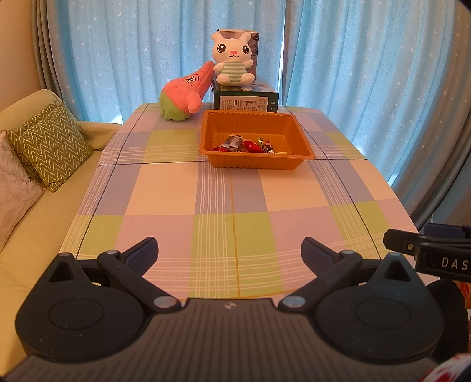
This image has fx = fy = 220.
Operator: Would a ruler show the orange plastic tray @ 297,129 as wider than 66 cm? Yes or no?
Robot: no
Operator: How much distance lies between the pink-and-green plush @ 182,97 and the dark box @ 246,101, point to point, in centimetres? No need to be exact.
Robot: 20
